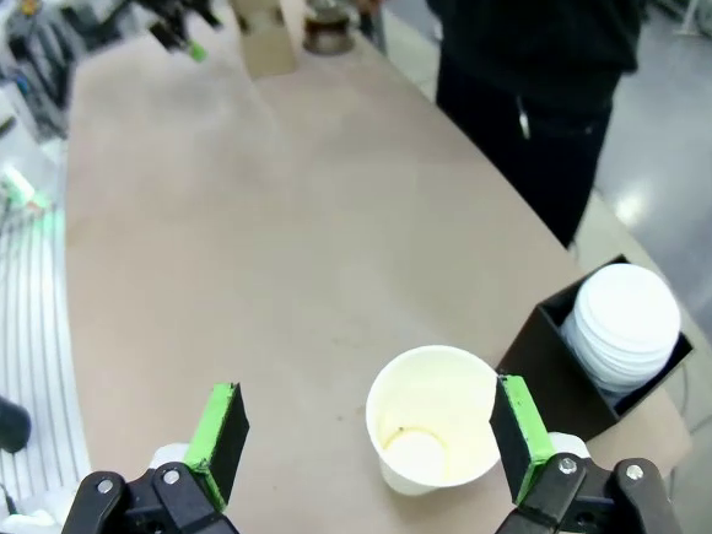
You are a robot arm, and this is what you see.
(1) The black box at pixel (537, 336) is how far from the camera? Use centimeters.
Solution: Estimated at 32.9 centimeters.
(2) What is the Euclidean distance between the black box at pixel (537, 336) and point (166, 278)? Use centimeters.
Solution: Somewhere around 41.4 centimeters.
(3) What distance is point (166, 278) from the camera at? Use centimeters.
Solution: It's about 50.9 centimeters away.
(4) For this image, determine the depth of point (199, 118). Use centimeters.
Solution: About 68.6 centimeters from the camera.
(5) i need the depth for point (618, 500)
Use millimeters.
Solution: Depth: 77 millimeters.
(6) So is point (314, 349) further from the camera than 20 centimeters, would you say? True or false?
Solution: True
